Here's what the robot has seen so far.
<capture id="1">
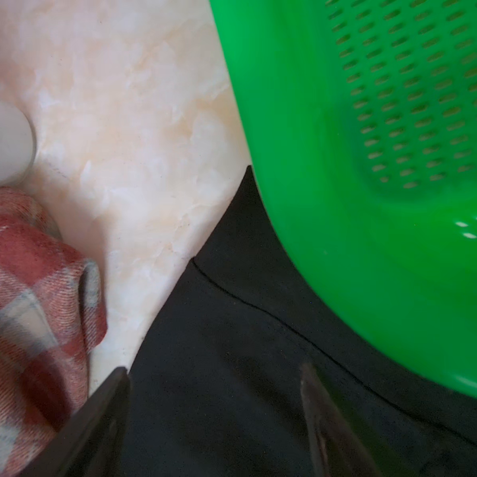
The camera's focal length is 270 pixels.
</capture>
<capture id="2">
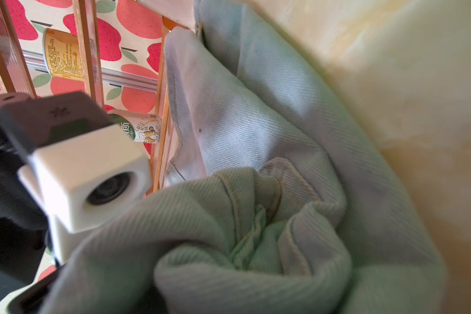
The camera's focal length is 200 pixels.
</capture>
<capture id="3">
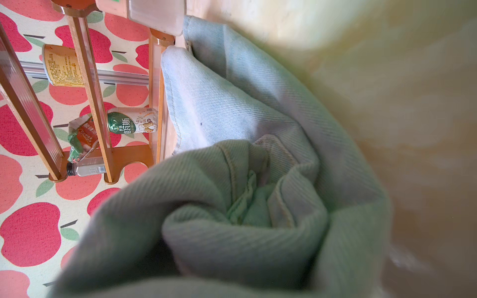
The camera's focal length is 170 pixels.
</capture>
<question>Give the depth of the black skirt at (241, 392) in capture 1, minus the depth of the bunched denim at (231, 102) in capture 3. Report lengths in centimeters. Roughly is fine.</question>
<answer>7 cm.</answer>
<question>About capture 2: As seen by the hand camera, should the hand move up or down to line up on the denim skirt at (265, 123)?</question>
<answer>Up.</answer>
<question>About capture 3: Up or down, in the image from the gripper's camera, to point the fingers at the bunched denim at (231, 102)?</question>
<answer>Up.</answer>
